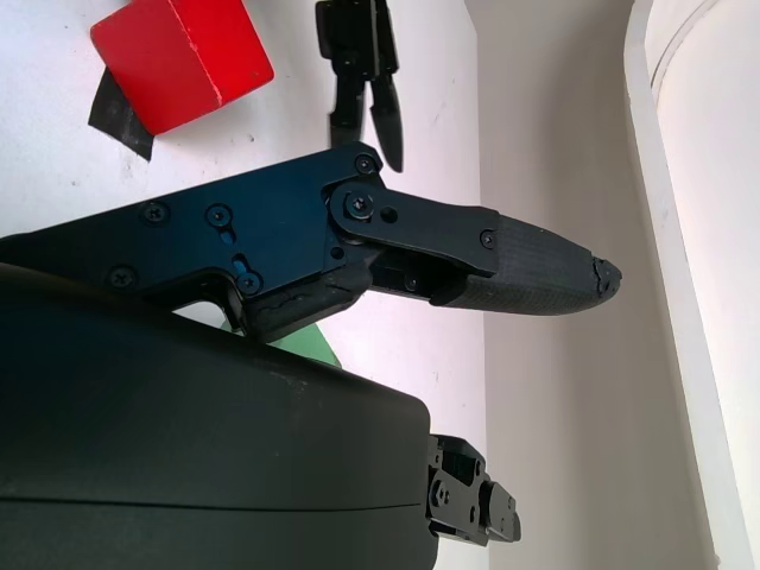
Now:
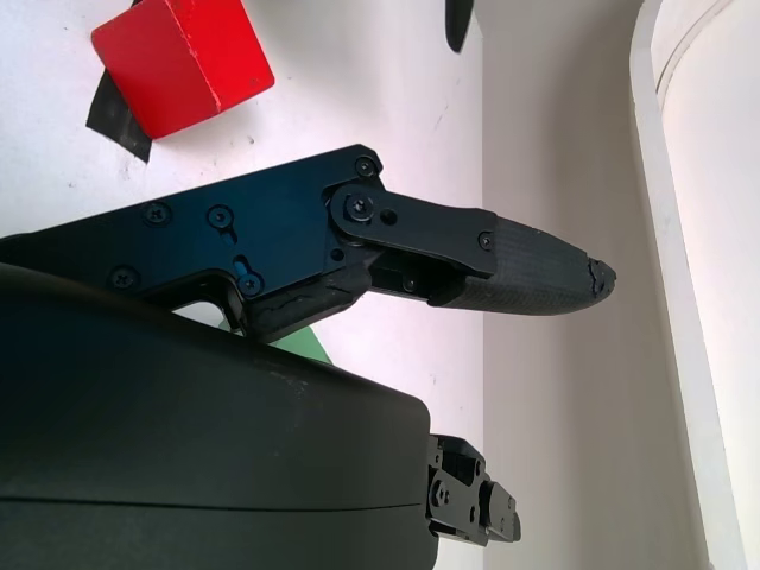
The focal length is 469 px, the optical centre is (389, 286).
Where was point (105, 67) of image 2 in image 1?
[105, 64]
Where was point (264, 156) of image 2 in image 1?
[264, 154]
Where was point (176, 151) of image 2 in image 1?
[177, 148]
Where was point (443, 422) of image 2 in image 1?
[444, 420]
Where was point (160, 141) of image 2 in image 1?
[162, 138]
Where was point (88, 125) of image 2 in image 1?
[90, 123]
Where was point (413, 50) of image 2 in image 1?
[409, 48]
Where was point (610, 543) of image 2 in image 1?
[614, 536]
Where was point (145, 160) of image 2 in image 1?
[147, 158]
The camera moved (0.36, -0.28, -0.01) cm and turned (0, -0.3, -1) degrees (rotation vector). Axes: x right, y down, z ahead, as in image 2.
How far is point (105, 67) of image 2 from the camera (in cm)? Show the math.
Match in image 1: (105, 64)
Lens distortion: small
Corrected for the turn = (105, 64) rotated by (0, 0.3, 1) degrees = (112, 60)
Shift in x = 112 - 105 = 7 px, too small to triangulate
Depth by eye ≈ 19.9 cm
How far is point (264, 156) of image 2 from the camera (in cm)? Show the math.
Match in image 1: (264, 154)
Lens distortion: small
Corrected for the turn = (264, 154) rotated by (0, 0.3, 1) degrees = (269, 152)
Shift in x = 269 - 264 = 5 px, too small to triangulate
Depth by eye ≈ 29.1 cm
